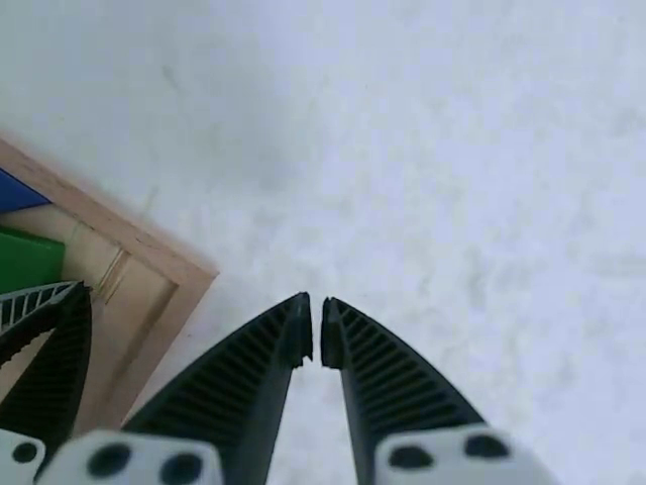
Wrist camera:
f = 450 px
depth to point (103, 165) ... 169 mm
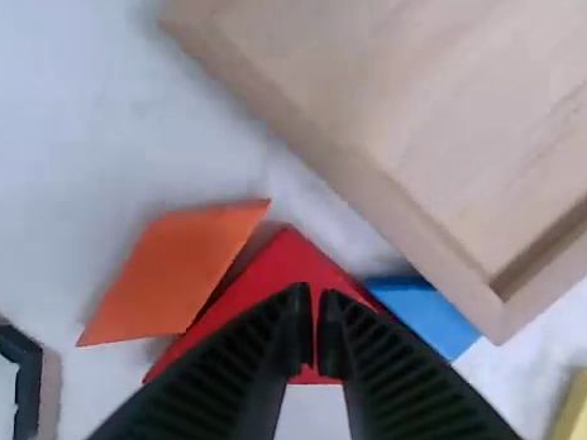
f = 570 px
depth to point (315, 39) ... 151 mm
